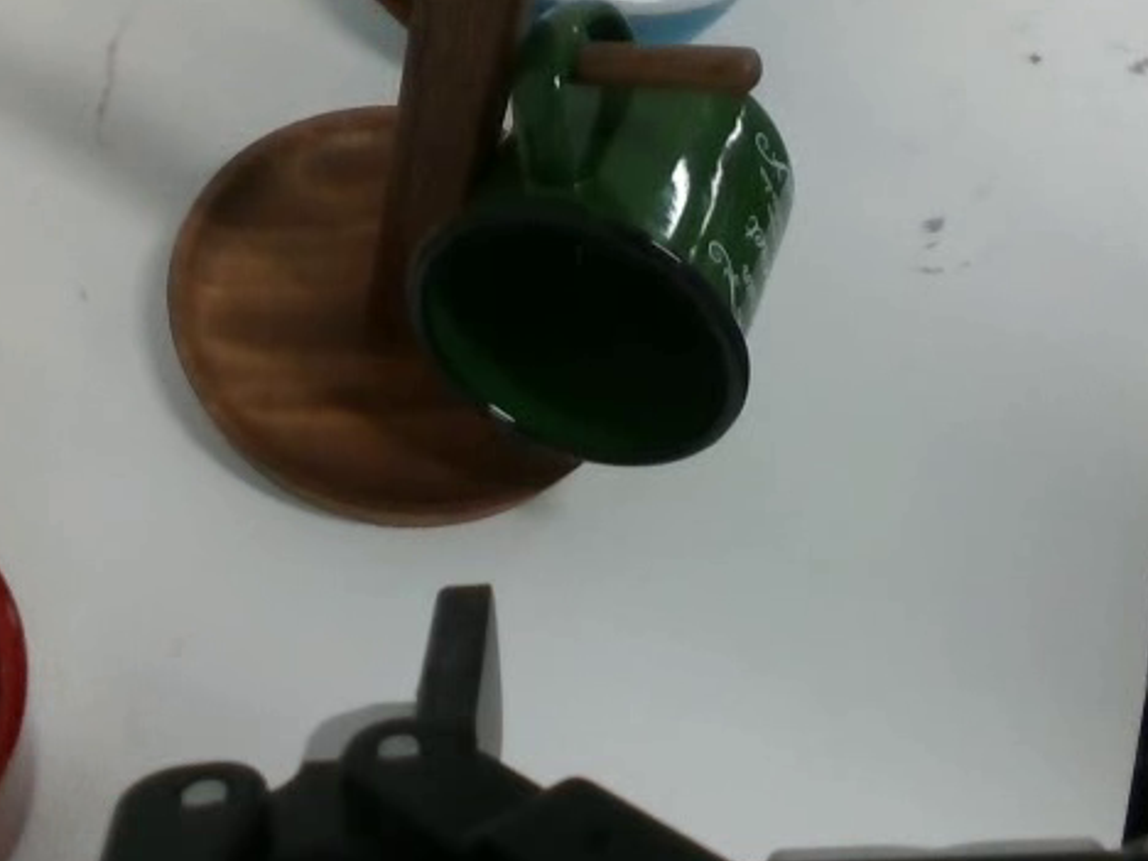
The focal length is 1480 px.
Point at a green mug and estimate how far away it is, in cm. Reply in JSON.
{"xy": [587, 300], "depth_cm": 41.3}
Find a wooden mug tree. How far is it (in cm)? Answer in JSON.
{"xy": [305, 361], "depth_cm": 44.3}
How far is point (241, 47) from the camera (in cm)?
49.9
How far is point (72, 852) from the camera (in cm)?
37.8
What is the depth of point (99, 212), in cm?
45.9
